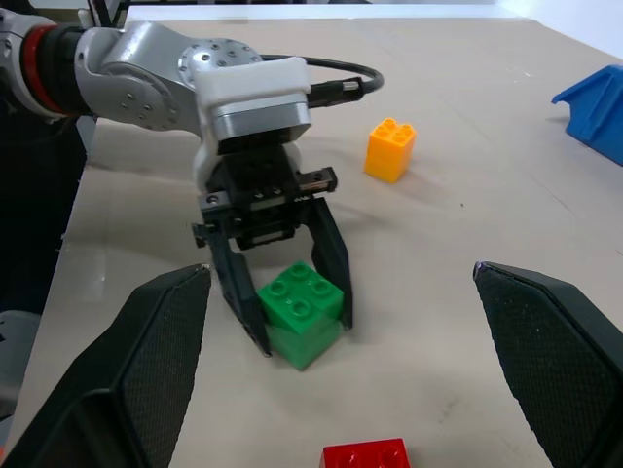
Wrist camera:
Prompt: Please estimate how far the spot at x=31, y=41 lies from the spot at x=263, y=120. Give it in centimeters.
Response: 17.7

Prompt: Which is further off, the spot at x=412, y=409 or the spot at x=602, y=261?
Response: spot at x=602, y=261

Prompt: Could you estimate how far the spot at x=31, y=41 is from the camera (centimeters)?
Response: 23.3

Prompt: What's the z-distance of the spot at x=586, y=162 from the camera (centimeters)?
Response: 37.2

